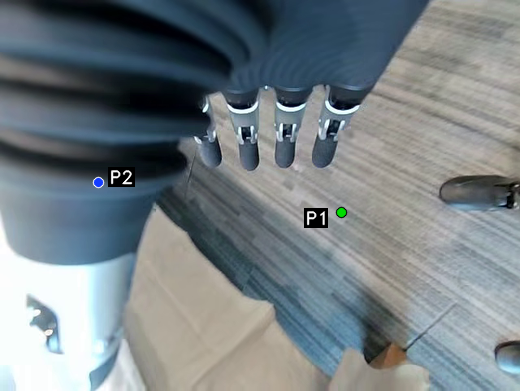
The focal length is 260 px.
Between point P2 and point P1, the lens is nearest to point P2.
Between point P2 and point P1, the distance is 0.699 meters.
